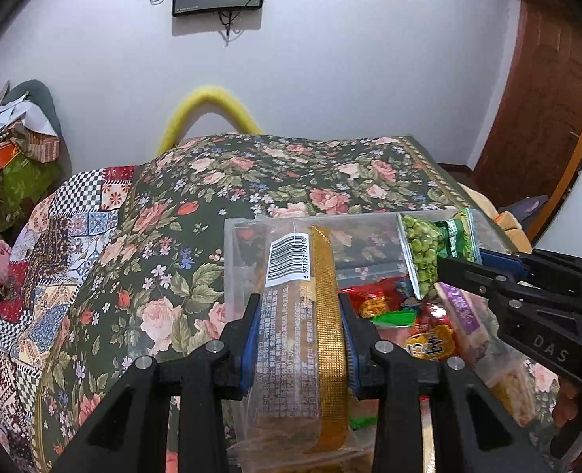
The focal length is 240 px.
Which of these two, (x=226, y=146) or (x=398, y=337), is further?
(x=226, y=146)

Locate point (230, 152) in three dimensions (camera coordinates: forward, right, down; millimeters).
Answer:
(422, -112, -154)

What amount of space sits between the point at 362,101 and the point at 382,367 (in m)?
1.449

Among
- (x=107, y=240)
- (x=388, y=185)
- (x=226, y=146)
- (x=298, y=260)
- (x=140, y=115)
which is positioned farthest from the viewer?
(x=140, y=115)

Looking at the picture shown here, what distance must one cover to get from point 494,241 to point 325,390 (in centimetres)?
22.6

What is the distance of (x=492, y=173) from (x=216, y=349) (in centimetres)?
227.2

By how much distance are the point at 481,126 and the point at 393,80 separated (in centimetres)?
107.6

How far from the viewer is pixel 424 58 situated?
100.9 centimetres

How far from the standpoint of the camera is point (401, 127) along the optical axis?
1.378m

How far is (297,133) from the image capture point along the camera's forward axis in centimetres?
127.8

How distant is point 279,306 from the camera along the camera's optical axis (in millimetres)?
99

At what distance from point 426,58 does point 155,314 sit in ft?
5.599

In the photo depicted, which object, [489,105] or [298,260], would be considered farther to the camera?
[489,105]

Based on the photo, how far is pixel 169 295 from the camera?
0.655 feet

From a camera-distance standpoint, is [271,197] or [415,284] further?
[271,197]

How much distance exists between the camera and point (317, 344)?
0.279ft

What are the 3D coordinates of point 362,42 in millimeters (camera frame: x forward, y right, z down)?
(929, 362, -1020)

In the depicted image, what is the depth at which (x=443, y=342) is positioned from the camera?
0.503ft

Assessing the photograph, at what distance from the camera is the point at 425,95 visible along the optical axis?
1.214 metres

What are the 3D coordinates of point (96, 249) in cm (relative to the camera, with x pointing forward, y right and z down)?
(50.0, -52.8, 3.3)

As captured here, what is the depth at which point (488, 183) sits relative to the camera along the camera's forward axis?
152.8 centimetres

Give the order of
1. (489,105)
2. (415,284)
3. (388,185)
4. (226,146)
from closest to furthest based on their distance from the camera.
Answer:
1. (415,284)
2. (388,185)
3. (226,146)
4. (489,105)

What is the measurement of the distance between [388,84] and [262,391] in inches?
60.61
